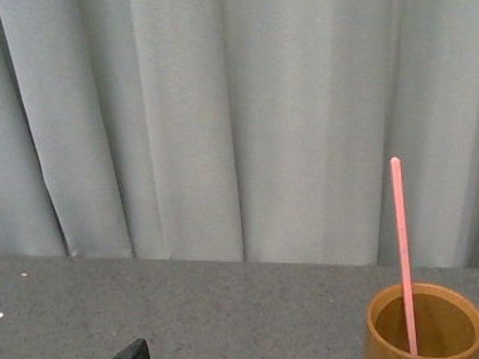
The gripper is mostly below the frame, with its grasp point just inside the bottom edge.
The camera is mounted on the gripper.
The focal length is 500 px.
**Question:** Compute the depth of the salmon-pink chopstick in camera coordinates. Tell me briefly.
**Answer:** About 14.2 inches.

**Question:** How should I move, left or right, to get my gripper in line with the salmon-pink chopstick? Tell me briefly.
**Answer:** Easy: right.

